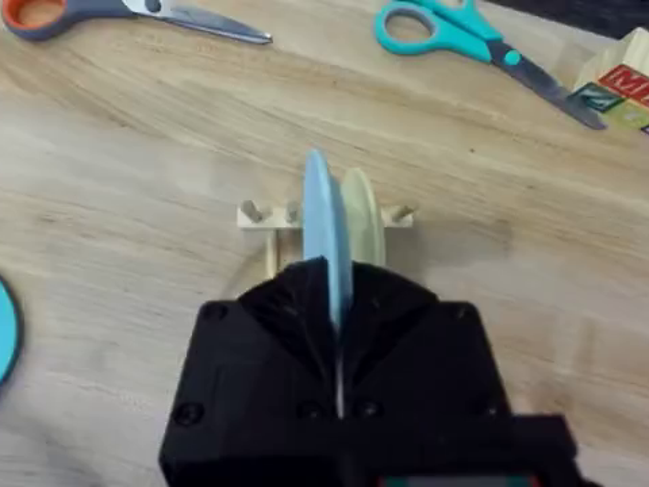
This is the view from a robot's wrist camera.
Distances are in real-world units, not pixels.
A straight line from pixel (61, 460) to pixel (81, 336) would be 85 mm long.
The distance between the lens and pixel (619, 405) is 367 mm.
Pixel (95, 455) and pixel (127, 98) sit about 256 mm from each other.
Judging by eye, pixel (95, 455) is 346 mm from the camera.
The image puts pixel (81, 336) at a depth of 353 mm.
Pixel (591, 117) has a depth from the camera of 382 mm.
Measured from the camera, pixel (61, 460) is 345 mm away.
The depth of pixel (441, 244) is 372 mm.
